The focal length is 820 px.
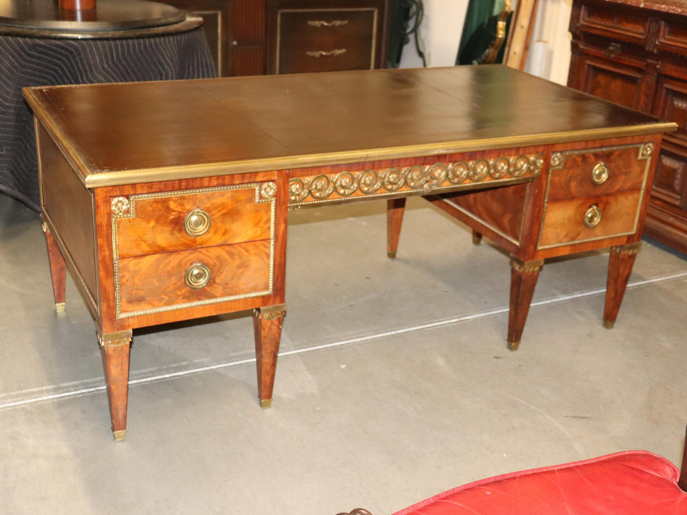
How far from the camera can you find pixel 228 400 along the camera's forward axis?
210 cm

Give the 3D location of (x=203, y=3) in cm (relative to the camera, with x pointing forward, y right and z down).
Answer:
(439, -75, -136)

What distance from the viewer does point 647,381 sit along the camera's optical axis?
89.9 inches

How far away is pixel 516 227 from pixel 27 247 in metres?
1.68

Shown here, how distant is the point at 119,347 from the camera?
5.98ft

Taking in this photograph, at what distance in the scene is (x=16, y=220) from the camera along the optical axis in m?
3.05

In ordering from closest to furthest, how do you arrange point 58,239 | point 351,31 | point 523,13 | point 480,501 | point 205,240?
point 480,501, point 205,240, point 58,239, point 523,13, point 351,31

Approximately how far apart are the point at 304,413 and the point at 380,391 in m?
0.23

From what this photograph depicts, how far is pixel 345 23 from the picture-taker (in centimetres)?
483

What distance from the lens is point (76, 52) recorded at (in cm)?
270

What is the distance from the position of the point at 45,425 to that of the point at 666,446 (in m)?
1.51

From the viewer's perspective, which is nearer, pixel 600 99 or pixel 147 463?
pixel 147 463

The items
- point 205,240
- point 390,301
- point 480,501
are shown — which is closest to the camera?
point 480,501

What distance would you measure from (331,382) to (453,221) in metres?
1.31

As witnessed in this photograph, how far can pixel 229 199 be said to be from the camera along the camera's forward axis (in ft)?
5.80

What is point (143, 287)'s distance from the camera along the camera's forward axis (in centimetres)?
177

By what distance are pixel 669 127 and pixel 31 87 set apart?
1.74 meters

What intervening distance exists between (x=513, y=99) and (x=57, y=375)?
4.87ft

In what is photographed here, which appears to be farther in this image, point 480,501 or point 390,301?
point 390,301

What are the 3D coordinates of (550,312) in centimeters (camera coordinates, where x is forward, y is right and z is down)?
(264, 67, 18)

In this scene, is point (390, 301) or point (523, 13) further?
point (523, 13)

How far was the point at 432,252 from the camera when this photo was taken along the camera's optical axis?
3030 millimetres

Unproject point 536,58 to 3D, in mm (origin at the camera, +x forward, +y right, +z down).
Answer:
(3935, 927, -954)
